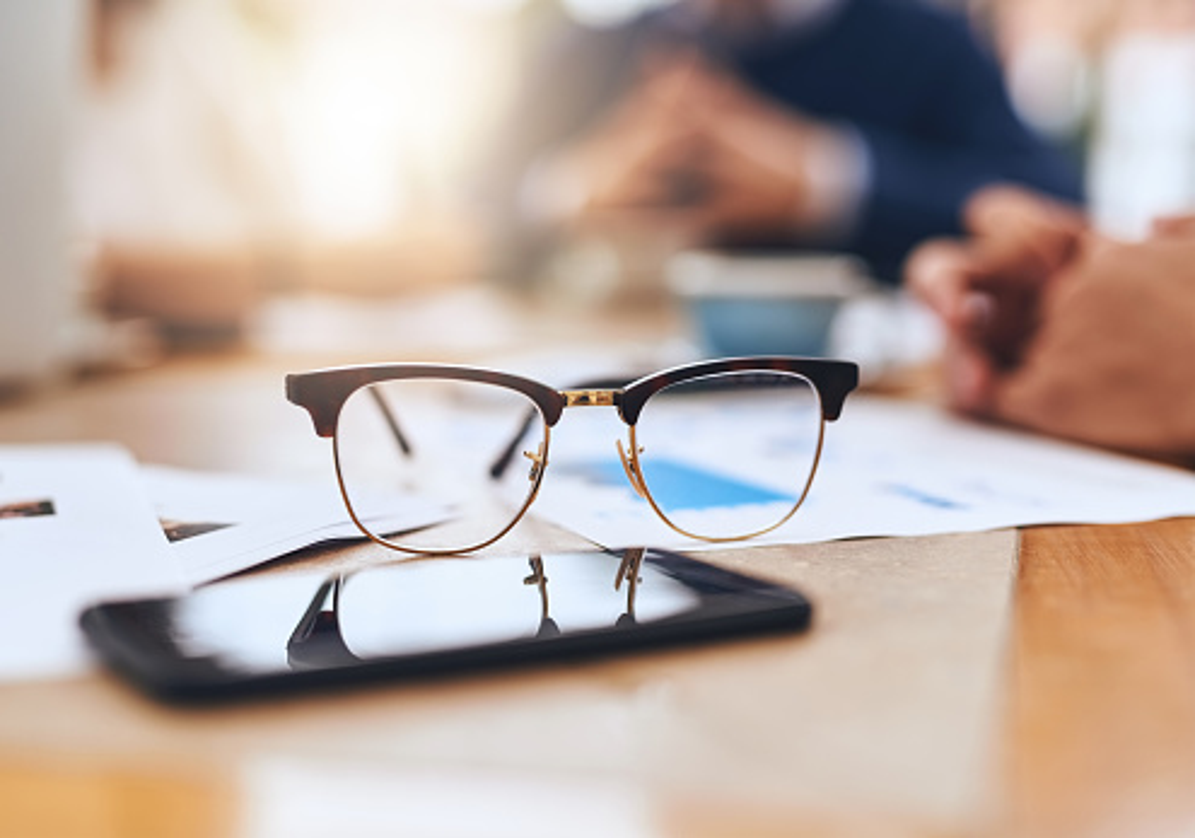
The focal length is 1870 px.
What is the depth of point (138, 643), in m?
0.31
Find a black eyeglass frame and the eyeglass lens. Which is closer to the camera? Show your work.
Black eyeglass frame: pixel (551, 409), depth ≈ 41.6 cm
Eyeglass lens: pixel (440, 455), depth ≈ 52.2 cm
Comparison: 41.6 < 52.2
Closer to the camera: black eyeglass frame
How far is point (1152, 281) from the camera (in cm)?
53.0
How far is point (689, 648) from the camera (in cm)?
33.0
